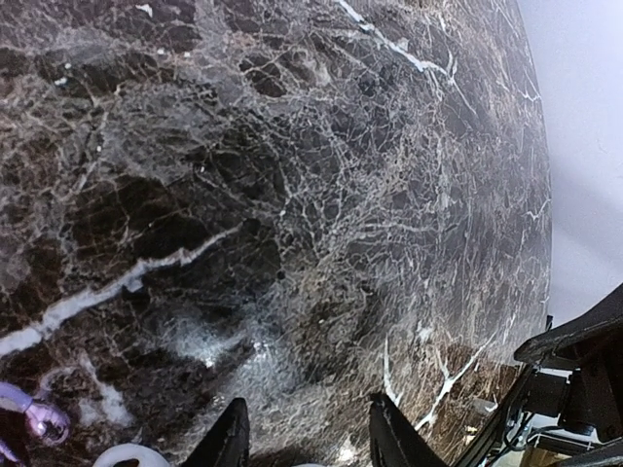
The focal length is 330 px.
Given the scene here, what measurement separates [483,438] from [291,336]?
0.248 feet

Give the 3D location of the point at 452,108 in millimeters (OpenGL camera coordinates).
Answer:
(100, 85, -199)

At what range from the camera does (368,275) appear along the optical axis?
0.146m

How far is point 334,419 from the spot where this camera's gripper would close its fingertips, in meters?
0.055

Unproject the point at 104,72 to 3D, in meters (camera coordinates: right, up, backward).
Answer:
(-0.056, 0.046, -0.076)

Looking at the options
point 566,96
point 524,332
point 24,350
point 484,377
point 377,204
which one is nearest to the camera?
point 24,350

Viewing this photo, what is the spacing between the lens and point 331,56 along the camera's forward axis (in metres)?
0.129

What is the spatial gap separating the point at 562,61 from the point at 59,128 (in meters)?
0.737

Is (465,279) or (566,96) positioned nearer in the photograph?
(465,279)

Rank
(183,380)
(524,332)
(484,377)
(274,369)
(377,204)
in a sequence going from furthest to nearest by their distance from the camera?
(524,332), (484,377), (377,204), (274,369), (183,380)

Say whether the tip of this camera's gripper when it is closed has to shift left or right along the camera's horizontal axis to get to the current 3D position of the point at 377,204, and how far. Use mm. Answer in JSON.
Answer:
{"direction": "right", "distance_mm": 31}

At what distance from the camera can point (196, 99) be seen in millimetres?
94

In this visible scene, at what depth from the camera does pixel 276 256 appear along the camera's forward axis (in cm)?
11.5

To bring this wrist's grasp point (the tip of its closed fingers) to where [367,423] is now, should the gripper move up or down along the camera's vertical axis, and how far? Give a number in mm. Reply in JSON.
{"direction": "down", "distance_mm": 44}

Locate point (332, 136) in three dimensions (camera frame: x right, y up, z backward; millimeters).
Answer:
(12, 39, -130)

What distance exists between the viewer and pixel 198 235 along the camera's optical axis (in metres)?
0.097

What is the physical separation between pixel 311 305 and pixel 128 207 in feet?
0.244

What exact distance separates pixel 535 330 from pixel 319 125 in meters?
0.487

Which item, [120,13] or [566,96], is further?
[566,96]

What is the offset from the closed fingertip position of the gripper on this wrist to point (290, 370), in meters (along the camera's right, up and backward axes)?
(-0.007, 0.002, -0.028)

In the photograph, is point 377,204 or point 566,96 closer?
point 377,204

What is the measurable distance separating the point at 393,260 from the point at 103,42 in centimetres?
14.9

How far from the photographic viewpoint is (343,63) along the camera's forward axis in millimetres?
133

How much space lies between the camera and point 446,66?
19.7 centimetres

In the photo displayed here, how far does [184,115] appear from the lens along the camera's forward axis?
0.303 feet

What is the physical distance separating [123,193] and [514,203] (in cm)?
33.7

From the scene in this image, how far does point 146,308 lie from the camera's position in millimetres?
87
